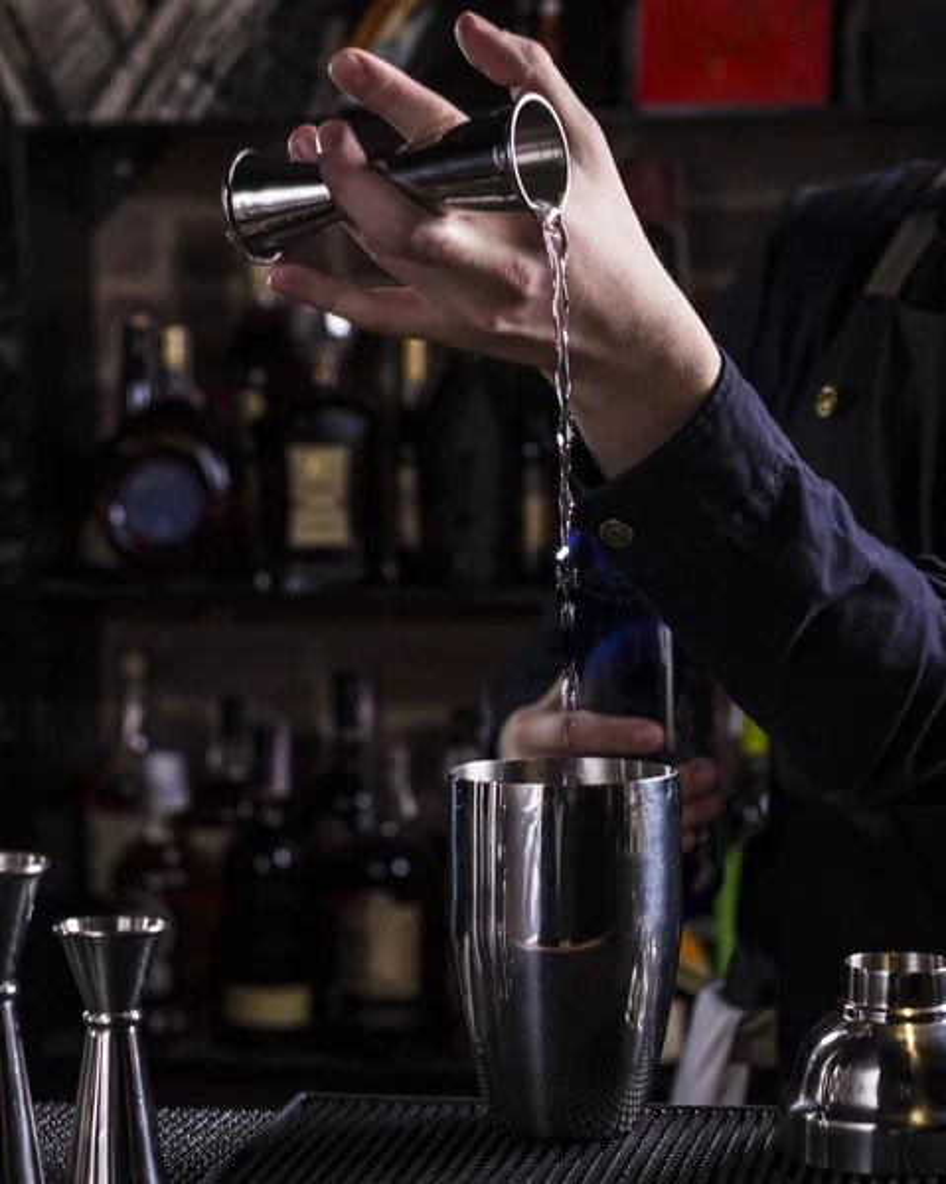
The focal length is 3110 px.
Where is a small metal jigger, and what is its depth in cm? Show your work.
Position in the image: (427, 174)
Endpoints: (226, 214), (565, 147)
Size in the image = √((565 - 226)² + (214 - 147)²) = 346 px
True size ≈ 13.0 cm
Depth = focal length · true size / size in the image = 3110 · 13.0 / 346 = 116.8 cm
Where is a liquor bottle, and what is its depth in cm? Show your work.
Position in the image: (265, 912)
Endpoints: (261, 1046), (265, 723)
Size in the image = √((265 - 261)² + (1046 - 723)²) = 323 px
True size ≈ 25.4 cm
Depth = focal length · true size / size in the image = 3110 · 25.4 / 323 = 244.6 cm
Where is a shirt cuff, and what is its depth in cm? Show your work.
Position in the image: (694, 486)
Endpoints: (607, 553), (773, 421)
Size in the image = √((773 - 607)² + (553 - 421)²) = 212 px
True size ≈ 9.0 cm
Depth = focal length · true size / size in the image = 3110 · 9.0 / 212 = 132.0 cm
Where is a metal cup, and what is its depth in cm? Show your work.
Position in the image: (565, 936)
Endpoints: (561, 762), (569, 1137)
Size in the image = √((569 - 561)² + (1137 - 762)²) = 375 px
True size ≈ 14.6 cm
Depth = focal length · true size / size in the image = 3110 · 14.6 / 375 = 121.1 cm
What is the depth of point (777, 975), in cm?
172.2
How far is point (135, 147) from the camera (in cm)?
254.4
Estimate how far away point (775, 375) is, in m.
1.720
